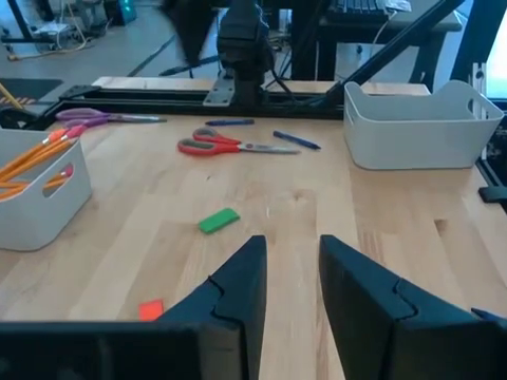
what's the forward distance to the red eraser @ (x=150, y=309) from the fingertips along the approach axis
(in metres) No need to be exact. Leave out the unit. 0.17
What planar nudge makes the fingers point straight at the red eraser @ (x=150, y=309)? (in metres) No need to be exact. 0.12 left, 0.16 down
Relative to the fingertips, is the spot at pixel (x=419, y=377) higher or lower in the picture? lower
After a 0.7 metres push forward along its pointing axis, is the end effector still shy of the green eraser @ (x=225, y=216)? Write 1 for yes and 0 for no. 0
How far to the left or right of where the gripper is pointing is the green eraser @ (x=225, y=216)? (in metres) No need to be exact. 0.06 left
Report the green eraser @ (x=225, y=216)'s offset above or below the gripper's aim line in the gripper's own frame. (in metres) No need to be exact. 0.12 down
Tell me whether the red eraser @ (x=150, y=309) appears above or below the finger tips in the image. below
